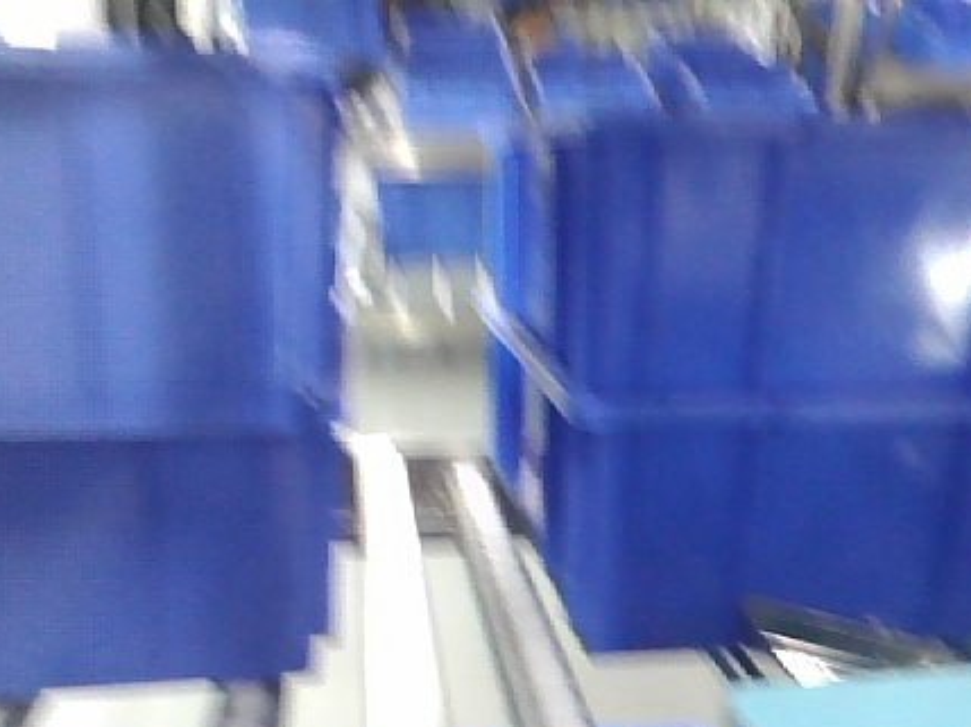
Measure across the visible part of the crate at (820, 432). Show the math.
Physical size ≈ 29.5 cm
Edge pixels: (817, 118), (823, 608)
Apparent size = sqrt((823 - 817)^2 + (608 - 118)^2) = 490 px
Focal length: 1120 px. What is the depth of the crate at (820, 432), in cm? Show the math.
Depth = focal length * physical size / apparent size = 1120 * 29.5 / 490 = 67.4 cm
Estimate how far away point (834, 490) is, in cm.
68.4
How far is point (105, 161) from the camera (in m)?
0.495
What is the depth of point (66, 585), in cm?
58.3
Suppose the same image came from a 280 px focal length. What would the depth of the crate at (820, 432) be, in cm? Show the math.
Depth = focal length * physical size / apparent size = 280 * 29.5 / 490 = 16.9 cm
